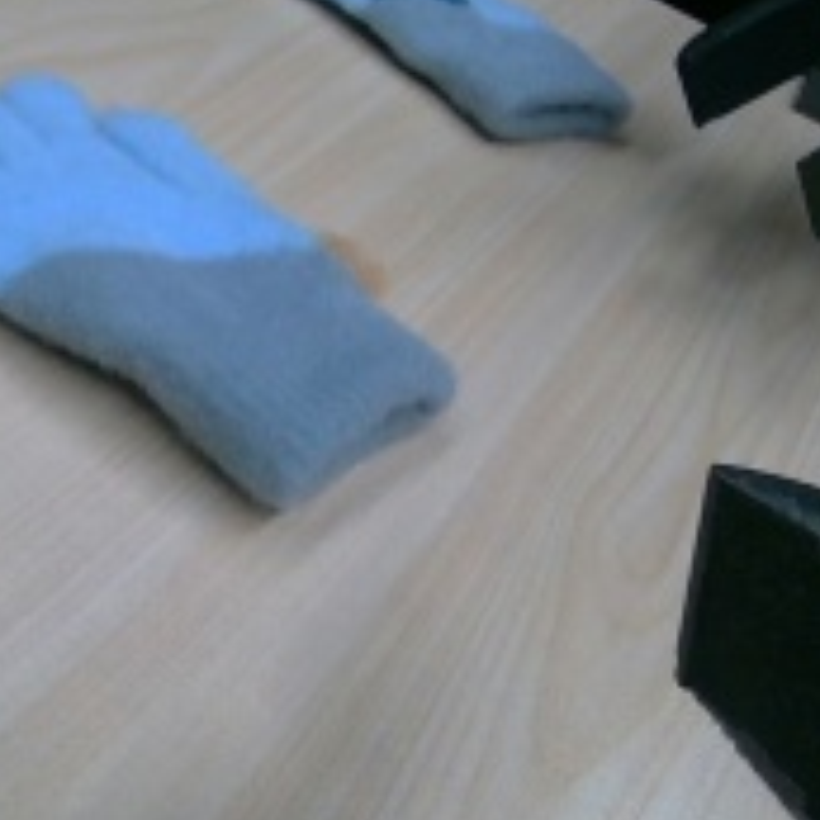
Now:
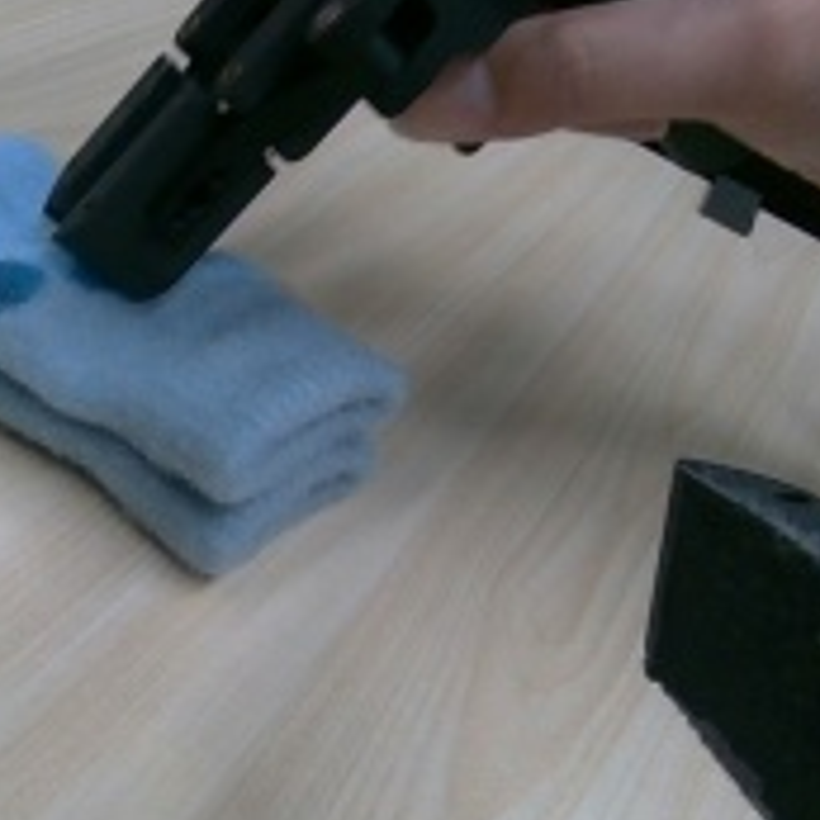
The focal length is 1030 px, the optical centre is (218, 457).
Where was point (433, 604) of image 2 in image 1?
[512, 536]
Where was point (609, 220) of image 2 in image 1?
hidden
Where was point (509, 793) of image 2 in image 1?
[601, 746]
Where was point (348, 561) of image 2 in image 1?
[418, 489]
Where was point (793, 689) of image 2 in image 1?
on the gripper
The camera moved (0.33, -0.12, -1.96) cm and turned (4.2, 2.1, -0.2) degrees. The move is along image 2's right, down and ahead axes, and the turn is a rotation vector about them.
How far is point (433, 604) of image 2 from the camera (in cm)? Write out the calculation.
In image 1: (512, 536)
Lens distortion: small
With the camera's turn undone = (512, 536) rotated by (-4.2, -2.1, 0.2) degrees = (473, 612)
Parallax in x = 473 - 433 = 40 px
Pixels from centre = 473 - 218 = 255 px
Depth = (focal length * move right - pixels from centre * move ahead) / parallax = (1030 * 0.33 - 255 * (-1.96)) / 40 = (339.9 - (-499.8)) / 40 = 839.7 / 40 = 21.0 cm
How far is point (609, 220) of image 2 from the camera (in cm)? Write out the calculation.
In image 1: hidden, so can't triangulate
Estimated depth: about 37.4 cm
